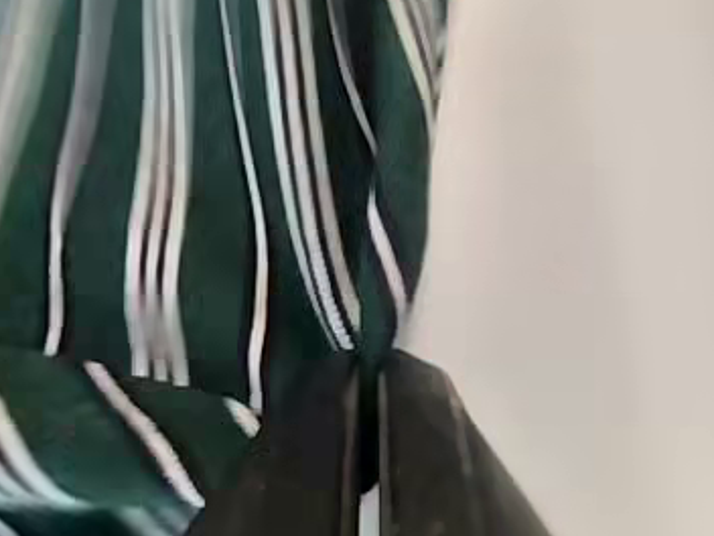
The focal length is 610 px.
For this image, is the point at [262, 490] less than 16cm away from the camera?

yes

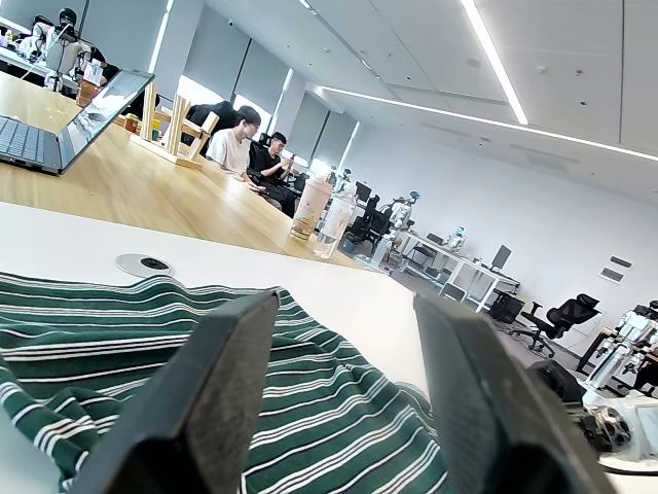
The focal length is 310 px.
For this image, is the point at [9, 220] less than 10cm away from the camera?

no

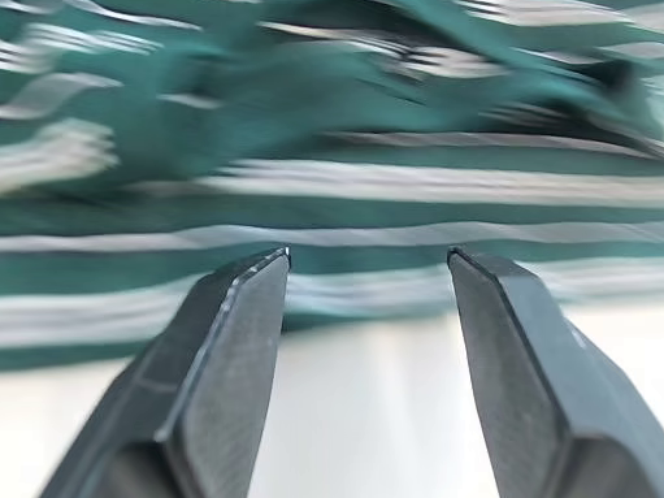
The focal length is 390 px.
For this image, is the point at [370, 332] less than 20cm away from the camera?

yes

